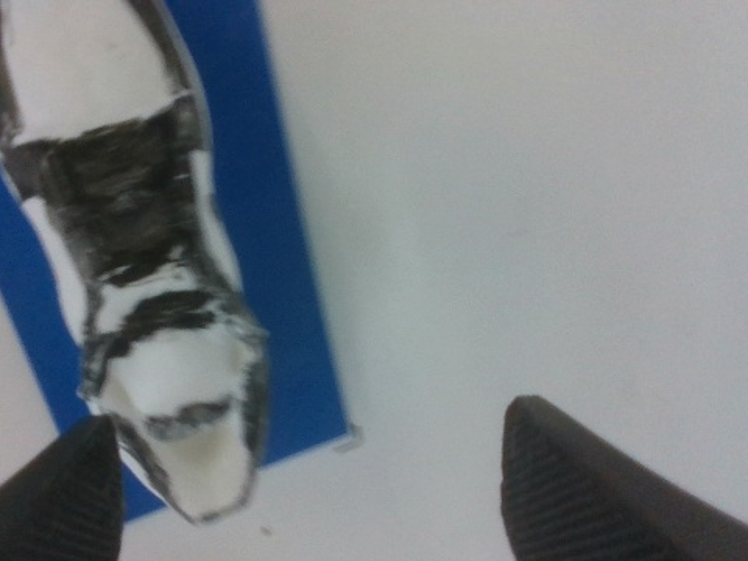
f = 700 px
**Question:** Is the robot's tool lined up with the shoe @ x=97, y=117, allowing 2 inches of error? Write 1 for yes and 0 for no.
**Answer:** 0

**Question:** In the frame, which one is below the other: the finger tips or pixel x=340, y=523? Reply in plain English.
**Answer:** Pixel x=340, y=523 appears below the finger tips in the frame.

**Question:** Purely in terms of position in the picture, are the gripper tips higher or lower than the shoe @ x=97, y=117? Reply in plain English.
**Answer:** The gripper tips are lower in the picture.

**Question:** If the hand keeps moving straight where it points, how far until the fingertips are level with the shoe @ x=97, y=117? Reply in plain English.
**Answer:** The axial distance from the jaws to the shoe @ x=97, y=117 is 5.8 centimetres.

